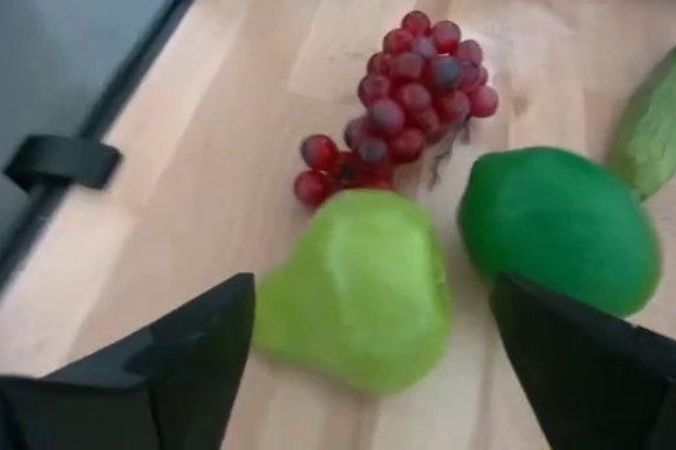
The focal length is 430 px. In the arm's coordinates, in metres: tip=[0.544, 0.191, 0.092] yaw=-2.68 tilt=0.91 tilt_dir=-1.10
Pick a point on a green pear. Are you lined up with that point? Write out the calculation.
Green pear: pixel (357, 286)
Spot straight below the gripper: (364, 328)
Offset right in the image ~ -0.003 m
Offset up in the image ~ 0.013 m
Image right, in the arm's axes = (cos(yaw), sin(yaw)) = (cos(-2.68), sin(-2.68)) = (-0.895, -0.445)
Image up, in the arm's axes = (-sin(yaw), cos(yaw)) = (0.445, -0.895)
Move = offset right * image right + offset up * image up = -0.003 * (-0.895, -0.445) + 0.013 * (0.445, -0.895) = (0.008, -0.010) m
Goal = tip + move = (0.544, 0.191) + (0.008, -0.010) = (0.552, 0.181) m
Distance to move = sqrt(0.008**2 + (-0.010)**2) = 0.013 m
Lined up (within 0.02 m)? 0.013 < 0.02, so yes
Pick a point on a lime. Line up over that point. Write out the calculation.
Lime: pixel (556, 226)
Spot straight below the gripper: (364, 328)
Offset right in the image ~ 0.073 m
Offset up in the image ~ 0.040 m
Image right, in the arm's axes = (cos(yaw), sin(yaw)) = (cos(-2.68), sin(-2.68)) = (-0.895, -0.445)
Image up, in the arm's axes = (-sin(yaw), cos(yaw)) = (0.445, -0.895)
Move = offset right * image right + offset up * image up = 0.073 * (-0.895, -0.445) + 0.040 * (0.445, -0.895) = (-0.048, -0.068) m
Goal = tip + move = (0.544, 0.191) + (-0.048, -0.068) = (0.496, 0.123) m
Distance to move = sqrt((-0.048)**2 + (-0.068)**2) = 0.083 m
Already lined up (within 0.02 m)? 0.083 >= 0.02, so no
